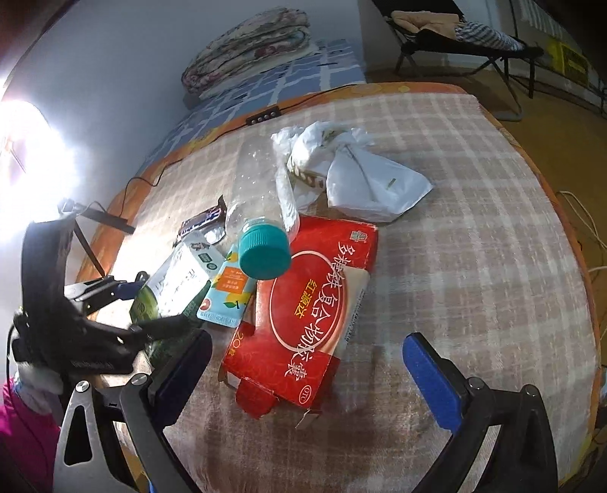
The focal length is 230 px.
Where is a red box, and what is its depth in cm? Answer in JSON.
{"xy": [304, 303], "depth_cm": 15.3}
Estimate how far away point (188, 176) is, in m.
0.368
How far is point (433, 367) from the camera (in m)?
0.076
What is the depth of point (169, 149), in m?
0.675
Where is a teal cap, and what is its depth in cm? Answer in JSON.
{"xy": [264, 250], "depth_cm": 13.0}
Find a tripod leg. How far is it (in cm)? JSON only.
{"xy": [106, 220], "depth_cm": 32.7}
